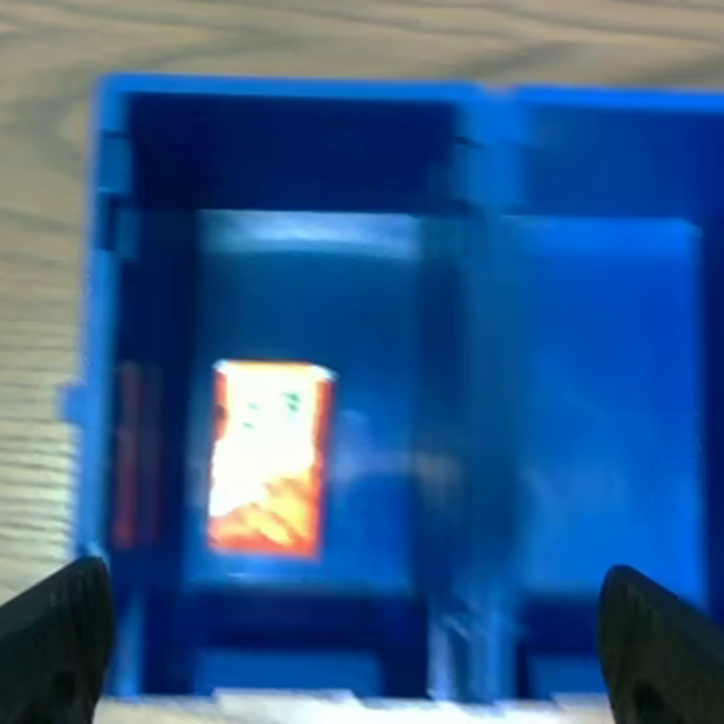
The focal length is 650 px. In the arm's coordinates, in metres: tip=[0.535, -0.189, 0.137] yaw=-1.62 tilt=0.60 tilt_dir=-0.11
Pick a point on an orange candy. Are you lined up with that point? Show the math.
Orange candy: at (268, 457)
Where the gripper would land, going straight down: (330, 514)
Offset right in the image ≈ -0.022 m
Offset up in the image ≈ 0.020 m
Image right, in the arm's axes = (cos(yaw), sin(yaw)) = (cos(-1.62), sin(-1.62)) = (-0.049, -0.999)
Image up, in the arm's axes = (-sin(yaw), cos(yaw)) = (0.999, -0.049)
Move = offset right × image right + offset up × image up = -0.022 × (-0.049, -0.999) + 0.020 × (0.999, -0.049) = (0.021, 0.021) m
Target = tip + move = (0.535, -0.189) + (0.021, 0.021) = (0.556, -0.168) m
Length of the move = √(0.021² + 0.021²) = 0.030 m
Lined up (within 0.02 m)? 0.030 ≥ 0.02, so no
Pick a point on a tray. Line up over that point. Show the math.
Tray: at (298, 111)
Where the gripper would land, going straight down: (330, 514)
Offset right in the image ≈ -0.015 m
Offset up in the image ≈ 0.113 m
Image right, in the arm's axes = (cos(yaw), sin(yaw)) = (cos(-1.62), sin(-1.62)) = (-0.049, -0.999)
Image up, in the arm's axes = (-sin(yaw), cos(yaw)) = (0.999, -0.049)
Move = offset right × image right + offset up × image up = -0.015 × (-0.049, -0.999) + 0.113 × (0.999, -0.049) = (0.114, 0.009) m
Target = tip + move = (0.535, -0.189) + (0.114, 0.009) = (0.649, -0.180) m
Length of the move = √(0.114² + 0.009²) = 0.114 m
Lined up before moving (within 0.02 m)? 0.114 ≥ 0.02, so no
